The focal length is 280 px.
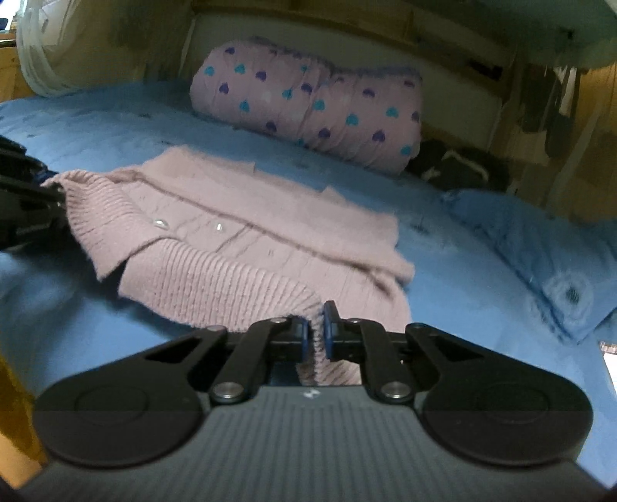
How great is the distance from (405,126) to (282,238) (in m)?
0.713

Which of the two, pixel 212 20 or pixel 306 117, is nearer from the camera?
pixel 306 117

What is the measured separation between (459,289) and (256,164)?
456mm

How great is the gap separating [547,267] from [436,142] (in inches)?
38.96

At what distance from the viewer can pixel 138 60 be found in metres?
1.069

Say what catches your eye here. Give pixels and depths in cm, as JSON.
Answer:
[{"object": "blue pillow", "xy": [540, 247], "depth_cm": 48.8}]

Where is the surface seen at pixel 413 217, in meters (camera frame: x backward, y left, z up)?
(-0.601, -0.223, 0.045)

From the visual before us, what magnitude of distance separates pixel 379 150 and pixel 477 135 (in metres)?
0.823

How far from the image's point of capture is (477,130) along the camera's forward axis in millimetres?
1277

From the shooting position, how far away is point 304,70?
88.3 cm

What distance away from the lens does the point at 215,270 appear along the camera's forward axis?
151mm

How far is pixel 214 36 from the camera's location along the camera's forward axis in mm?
1300

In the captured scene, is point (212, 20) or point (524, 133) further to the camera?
point (212, 20)

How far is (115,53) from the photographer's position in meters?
0.892

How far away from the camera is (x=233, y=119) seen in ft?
3.071

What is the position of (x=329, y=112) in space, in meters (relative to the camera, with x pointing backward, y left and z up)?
(-0.861, -0.055, 0.401)

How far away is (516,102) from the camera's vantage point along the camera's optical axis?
1.058 metres

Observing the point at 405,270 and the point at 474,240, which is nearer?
the point at 405,270
